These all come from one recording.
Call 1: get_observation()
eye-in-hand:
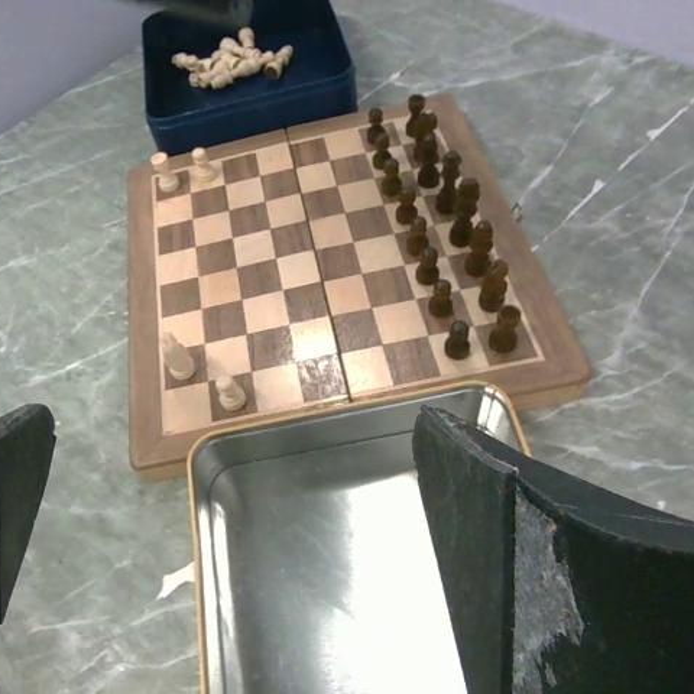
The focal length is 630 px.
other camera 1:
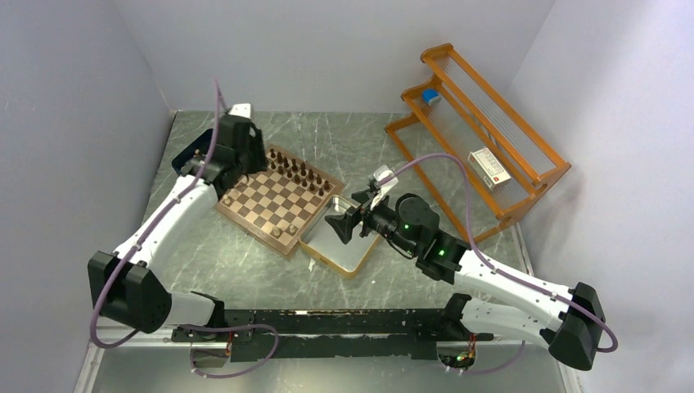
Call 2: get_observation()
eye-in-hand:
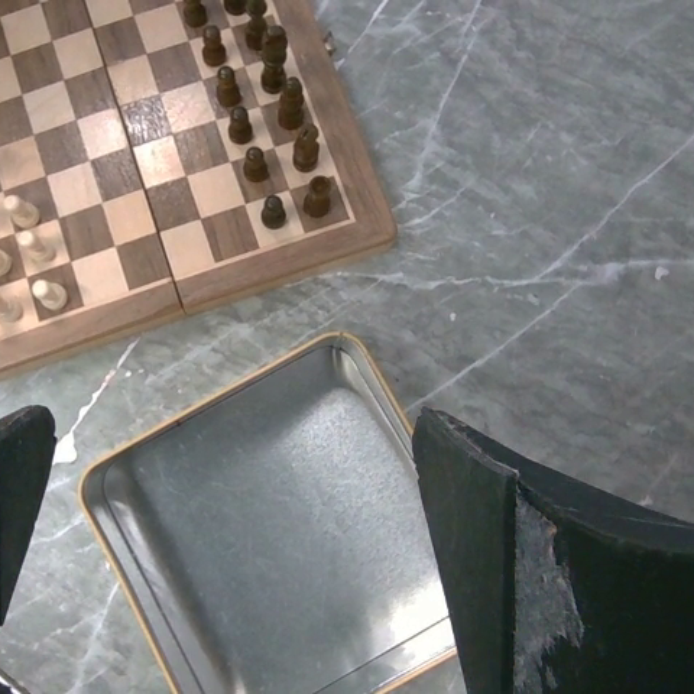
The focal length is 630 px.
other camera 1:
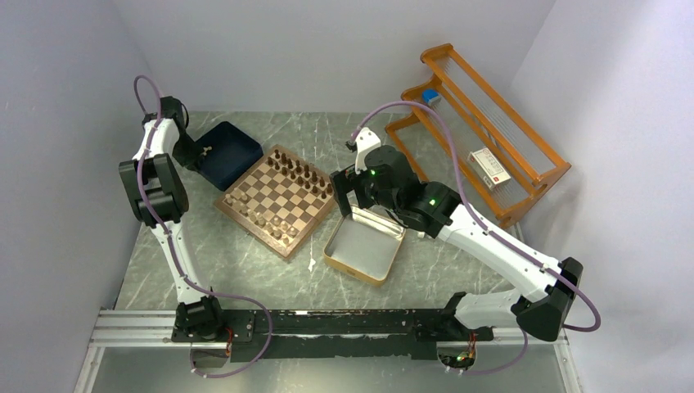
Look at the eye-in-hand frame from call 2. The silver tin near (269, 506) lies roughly 256 millimeters from the fingertips.
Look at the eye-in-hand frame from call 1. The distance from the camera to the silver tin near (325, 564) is 358 millimeters.
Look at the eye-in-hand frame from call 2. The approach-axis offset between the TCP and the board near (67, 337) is 174 millimeters.
